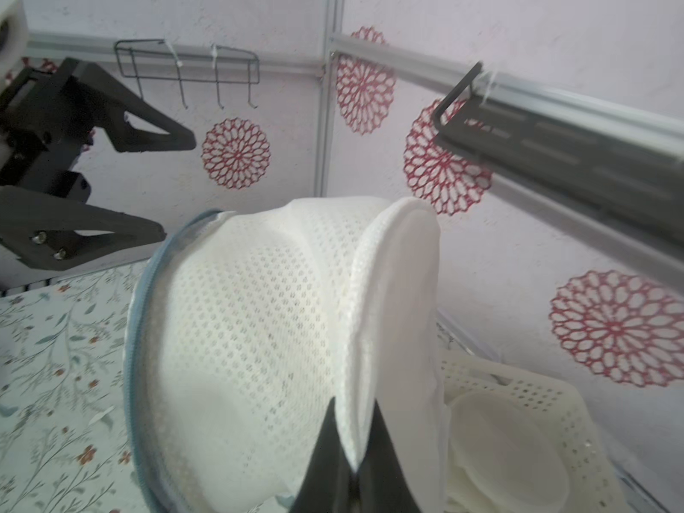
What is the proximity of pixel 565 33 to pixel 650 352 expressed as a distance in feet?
1.40

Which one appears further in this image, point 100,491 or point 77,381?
point 77,381

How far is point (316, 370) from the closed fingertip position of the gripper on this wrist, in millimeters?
20

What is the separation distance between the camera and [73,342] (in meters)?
0.49

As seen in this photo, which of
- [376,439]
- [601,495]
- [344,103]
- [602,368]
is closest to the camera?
[376,439]

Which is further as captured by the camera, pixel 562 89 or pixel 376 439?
pixel 562 89

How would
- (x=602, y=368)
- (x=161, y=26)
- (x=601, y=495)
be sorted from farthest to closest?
(x=161, y=26) → (x=602, y=368) → (x=601, y=495)

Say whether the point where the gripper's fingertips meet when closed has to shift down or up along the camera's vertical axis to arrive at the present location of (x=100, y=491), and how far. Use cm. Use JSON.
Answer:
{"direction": "down", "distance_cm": 21.1}

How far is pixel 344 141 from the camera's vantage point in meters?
0.78

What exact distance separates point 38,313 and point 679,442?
1029 millimetres

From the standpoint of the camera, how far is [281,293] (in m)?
0.13

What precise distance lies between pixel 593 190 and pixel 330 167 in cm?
66.2

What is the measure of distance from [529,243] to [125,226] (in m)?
0.55

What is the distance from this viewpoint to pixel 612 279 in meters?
0.40

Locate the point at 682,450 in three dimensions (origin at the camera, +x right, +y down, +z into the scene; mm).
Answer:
(481, 256, 389)

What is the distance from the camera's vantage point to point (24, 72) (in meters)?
0.20

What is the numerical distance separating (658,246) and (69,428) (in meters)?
0.73

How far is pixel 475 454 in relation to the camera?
1.310 feet

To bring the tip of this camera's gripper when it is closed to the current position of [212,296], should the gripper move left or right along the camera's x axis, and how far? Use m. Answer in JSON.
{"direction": "left", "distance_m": 0.061}

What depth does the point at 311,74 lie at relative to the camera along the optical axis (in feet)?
2.35

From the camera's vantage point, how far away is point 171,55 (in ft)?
1.75

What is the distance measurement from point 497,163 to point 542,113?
8.9 cm

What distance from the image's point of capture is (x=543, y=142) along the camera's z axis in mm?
358

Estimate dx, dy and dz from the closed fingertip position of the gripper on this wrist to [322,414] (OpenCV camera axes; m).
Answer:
(-0.011, 0.002, 0.005)

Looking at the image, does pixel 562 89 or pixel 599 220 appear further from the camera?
pixel 562 89

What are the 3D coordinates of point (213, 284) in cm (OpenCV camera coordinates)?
(-5.8, 1.2, 13.1)

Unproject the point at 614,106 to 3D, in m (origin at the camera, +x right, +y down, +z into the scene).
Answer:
(0.327, -0.168, 0.327)
